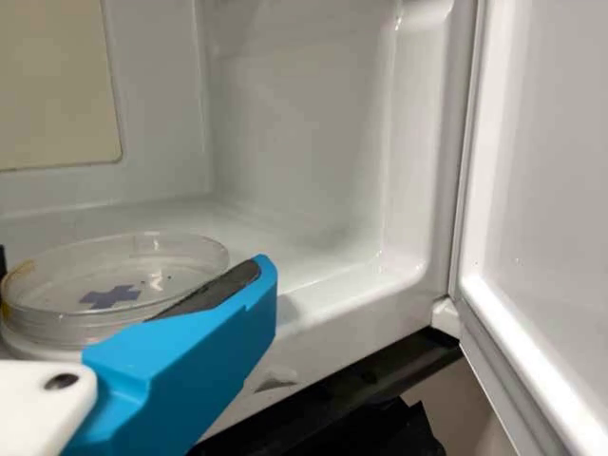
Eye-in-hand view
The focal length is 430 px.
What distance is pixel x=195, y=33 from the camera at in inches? 14.8 in.
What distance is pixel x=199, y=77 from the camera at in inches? 15.4 in.
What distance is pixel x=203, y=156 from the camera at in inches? 16.3 in.
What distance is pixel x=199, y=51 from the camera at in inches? 15.1 in.
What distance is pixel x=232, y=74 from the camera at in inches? 14.1 in.
